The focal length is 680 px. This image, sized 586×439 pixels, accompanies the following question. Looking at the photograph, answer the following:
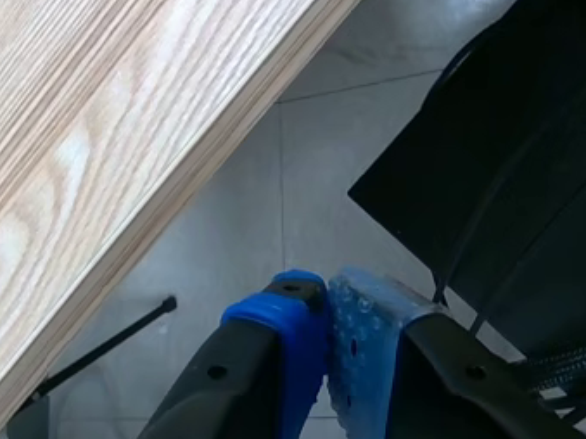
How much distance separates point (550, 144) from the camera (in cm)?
36.3

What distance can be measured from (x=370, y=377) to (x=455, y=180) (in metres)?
0.29

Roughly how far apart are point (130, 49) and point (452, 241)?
0.762 feet

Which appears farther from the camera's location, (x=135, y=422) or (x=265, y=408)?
(x=135, y=422)

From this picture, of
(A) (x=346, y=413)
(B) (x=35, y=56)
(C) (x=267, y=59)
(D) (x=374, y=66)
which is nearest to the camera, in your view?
(A) (x=346, y=413)

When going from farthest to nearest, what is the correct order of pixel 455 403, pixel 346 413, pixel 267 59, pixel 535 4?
pixel 535 4, pixel 267 59, pixel 346 413, pixel 455 403

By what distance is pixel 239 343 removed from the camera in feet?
0.31

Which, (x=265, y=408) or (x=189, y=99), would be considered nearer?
(x=265, y=408)

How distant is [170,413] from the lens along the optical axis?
78 millimetres

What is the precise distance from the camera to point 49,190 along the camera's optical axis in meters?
0.19

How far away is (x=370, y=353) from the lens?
104 mm

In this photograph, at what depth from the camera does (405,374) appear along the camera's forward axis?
95mm

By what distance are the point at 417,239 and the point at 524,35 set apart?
4.90 inches

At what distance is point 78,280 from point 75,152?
37mm

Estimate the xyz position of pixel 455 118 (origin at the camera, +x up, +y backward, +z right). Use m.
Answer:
(0.056, -0.387, 0.090)

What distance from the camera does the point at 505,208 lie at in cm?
36.6

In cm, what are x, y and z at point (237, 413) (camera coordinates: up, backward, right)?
(-2.3, -8.0, -0.7)

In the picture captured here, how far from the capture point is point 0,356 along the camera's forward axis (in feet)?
0.62

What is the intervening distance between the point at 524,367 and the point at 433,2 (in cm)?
70.4

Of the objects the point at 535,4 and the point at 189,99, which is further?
the point at 535,4

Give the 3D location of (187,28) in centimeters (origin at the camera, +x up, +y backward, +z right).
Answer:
(5.1, -18.6, -2.8)

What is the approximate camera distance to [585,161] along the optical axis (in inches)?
13.95

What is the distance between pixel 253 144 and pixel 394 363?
92.4 cm
